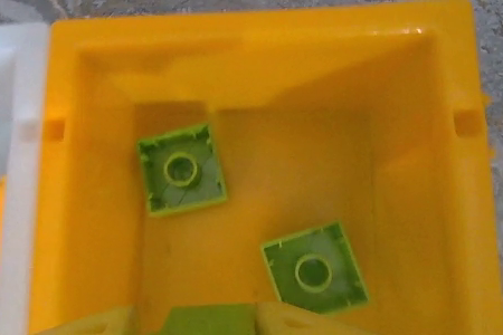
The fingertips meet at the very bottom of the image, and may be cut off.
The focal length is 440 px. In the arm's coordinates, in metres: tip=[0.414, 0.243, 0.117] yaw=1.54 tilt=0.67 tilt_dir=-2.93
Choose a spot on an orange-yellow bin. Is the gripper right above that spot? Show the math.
Orange-yellow bin: at (458, 170)
Spot straight below the gripper: (196, 324)
Gap right in the picture ≈ 0.064 m
Gap up in the picture ≈ 0.034 m
Picture right, in the arm's axes = (cos(yaw), sin(yaw)) = (cos(1.54), sin(1.54)) = (0.031, 1.000)
Picture up, in the arm's axes = (-sin(yaw), cos(yaw)) = (-1.000, 0.031)
Move = gap right · picture right + gap up · picture up = 0.064 · (0.031, 1.000) + 0.034 · (-1.000, 0.031) = (-0.032, 0.065) m
Goal = tip + move = (0.414, 0.243) + (-0.032, 0.065) = (0.382, 0.308) m
Length of the move = √((-0.032)² + 0.065²) = 0.072 m
Lined up (within 0.02 m)? 0.072 ≥ 0.02, so no
